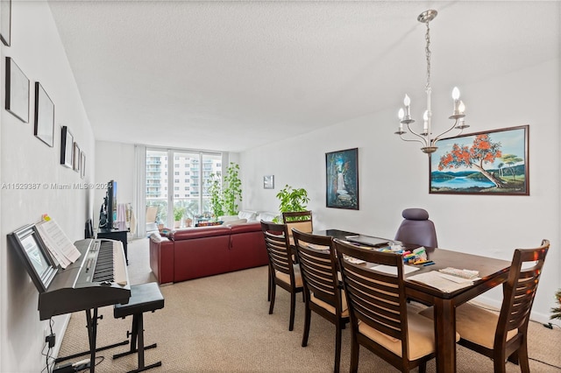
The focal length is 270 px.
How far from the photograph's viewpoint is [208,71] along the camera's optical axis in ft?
9.12

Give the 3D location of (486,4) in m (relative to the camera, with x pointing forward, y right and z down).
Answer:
(1.82, 1.40, -1.24)

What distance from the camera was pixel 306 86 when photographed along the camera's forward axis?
3.21m

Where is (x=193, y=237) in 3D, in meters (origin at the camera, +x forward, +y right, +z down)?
(3.79, -1.24, 0.73)

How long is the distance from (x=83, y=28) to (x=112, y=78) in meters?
0.94

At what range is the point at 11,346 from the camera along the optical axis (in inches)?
46.0

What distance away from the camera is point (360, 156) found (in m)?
4.53

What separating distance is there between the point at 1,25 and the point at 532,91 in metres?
4.01

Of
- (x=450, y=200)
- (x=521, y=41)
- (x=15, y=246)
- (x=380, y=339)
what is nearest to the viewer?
(x=15, y=246)

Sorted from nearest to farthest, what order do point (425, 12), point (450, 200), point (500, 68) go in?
point (425, 12) < point (500, 68) < point (450, 200)

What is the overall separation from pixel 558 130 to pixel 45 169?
4.28 metres

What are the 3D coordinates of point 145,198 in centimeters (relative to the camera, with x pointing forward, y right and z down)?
(737, -371, 33)

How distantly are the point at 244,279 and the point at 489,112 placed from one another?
3678mm

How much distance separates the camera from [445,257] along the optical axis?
6.95ft

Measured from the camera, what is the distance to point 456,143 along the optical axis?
3.26 m

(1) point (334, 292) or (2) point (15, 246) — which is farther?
(1) point (334, 292)

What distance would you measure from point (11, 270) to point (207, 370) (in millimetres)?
1393

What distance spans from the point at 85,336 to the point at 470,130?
451 cm

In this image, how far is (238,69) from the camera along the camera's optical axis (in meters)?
2.75

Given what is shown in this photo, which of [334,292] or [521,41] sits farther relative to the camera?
[521,41]

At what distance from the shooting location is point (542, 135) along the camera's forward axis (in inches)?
104

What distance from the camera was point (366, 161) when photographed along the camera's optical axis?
4.43 metres

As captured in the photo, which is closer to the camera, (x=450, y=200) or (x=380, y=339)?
(x=380, y=339)
